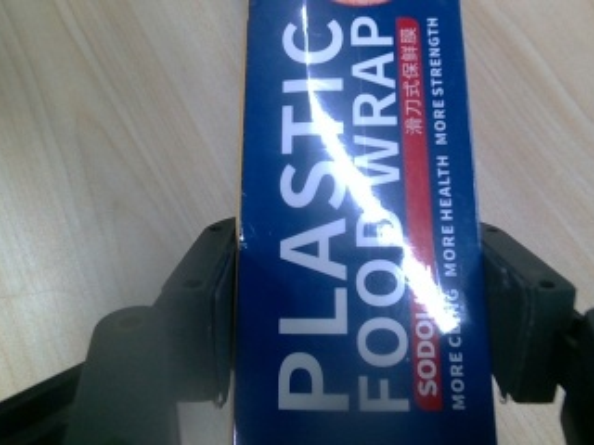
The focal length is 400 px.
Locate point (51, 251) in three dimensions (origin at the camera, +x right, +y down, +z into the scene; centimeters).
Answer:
(-8.6, 1.0, 14.4)

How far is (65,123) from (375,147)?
0.430ft

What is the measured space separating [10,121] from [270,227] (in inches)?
5.46

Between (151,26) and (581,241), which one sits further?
(151,26)

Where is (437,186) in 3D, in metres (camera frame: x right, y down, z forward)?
(0.025, -0.006, 0.071)

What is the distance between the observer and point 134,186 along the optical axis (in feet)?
0.479

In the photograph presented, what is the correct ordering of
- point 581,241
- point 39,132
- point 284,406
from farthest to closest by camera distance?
point 39,132 > point 581,241 > point 284,406

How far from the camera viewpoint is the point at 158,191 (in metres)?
0.145

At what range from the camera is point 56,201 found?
14.8cm

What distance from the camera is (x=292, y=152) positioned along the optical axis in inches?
2.95

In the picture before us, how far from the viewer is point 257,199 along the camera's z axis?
0.243 ft

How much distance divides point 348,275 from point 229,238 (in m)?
0.027

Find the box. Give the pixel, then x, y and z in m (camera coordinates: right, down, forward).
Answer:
(357, 186), at (0.011, -0.007, 0.073)

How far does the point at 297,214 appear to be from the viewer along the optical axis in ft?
0.238

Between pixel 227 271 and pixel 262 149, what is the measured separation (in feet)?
0.077

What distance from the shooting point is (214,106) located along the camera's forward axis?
0.149 meters

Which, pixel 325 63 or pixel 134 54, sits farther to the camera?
pixel 134 54

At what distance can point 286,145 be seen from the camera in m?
0.075
